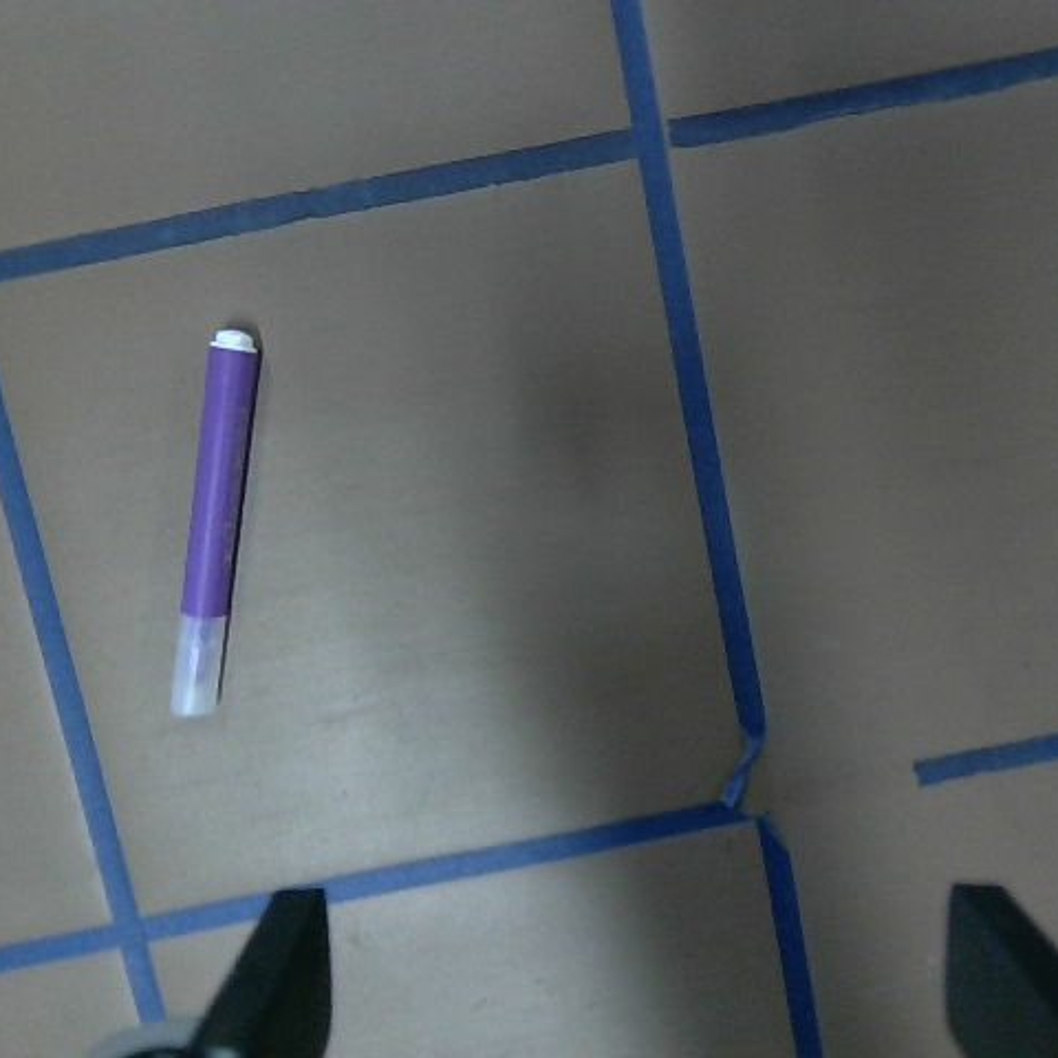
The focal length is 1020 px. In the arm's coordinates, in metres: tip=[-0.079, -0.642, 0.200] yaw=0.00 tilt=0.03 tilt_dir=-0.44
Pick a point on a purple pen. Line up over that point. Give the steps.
Purple pen: at (232, 375)
Going straight down, the gripper lands at: (584, 625)
Offset right in the image ≈ -0.119 m
Offset up in the image ≈ 0.089 m
Image right, in the arm's axes = (cos(yaw), sin(yaw)) = (cos(0.00), sin(0.00)) = (1.000, 0.000)
Image up, in the arm's axes = (-sin(yaw), cos(yaw)) = (0.000, 1.000)
Move = offset right × image right + offset up × image up = -0.119 × (1.000, 0.000) + 0.089 × (0.000, 1.000) = (-0.119, 0.089) m
New position = tip + move = (-0.079, -0.642) + (-0.119, 0.089) = (-0.198, -0.553) m
Distance to move = √((-0.119)² + 0.089²) = 0.149 m
Already lined up (within 0.02 m)? 0.149 ≥ 0.02, so no
